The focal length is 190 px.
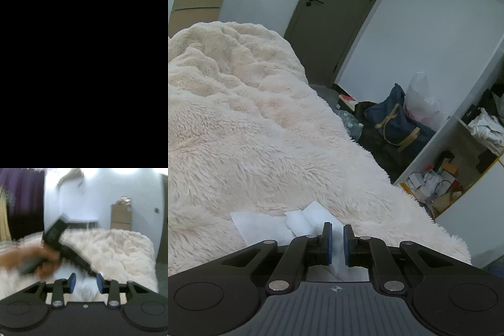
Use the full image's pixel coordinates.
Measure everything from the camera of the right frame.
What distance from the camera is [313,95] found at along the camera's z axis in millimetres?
470

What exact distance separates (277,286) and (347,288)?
2.5cm

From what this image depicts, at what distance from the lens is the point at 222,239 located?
0.11 m

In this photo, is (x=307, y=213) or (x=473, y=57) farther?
(x=473, y=57)

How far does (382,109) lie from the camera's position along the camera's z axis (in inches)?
56.63

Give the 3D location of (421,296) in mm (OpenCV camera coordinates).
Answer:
(30, 43, 52)

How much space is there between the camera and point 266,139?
18.8 cm

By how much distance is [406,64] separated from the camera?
1.56 meters

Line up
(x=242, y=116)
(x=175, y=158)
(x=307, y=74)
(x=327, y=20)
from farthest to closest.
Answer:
1. (x=307, y=74)
2. (x=327, y=20)
3. (x=242, y=116)
4. (x=175, y=158)

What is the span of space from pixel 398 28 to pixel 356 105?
1.01 metres

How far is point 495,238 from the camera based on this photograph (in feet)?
2.40

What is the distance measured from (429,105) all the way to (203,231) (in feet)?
4.70

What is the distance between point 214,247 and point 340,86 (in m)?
2.45

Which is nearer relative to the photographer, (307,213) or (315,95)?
(307,213)

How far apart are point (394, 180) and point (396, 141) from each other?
0.28 m

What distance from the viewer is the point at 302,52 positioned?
183.1cm

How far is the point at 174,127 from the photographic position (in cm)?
13.7

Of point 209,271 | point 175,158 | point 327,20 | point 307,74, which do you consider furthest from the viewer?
point 307,74

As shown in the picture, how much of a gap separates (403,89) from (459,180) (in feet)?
3.15

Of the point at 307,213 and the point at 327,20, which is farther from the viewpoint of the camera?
the point at 327,20

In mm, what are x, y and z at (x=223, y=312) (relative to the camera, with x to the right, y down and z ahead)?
(-37, 46, 42)

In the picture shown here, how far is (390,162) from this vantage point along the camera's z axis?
1.33 meters

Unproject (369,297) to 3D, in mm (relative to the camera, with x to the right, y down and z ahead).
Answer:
(11, 43, 54)
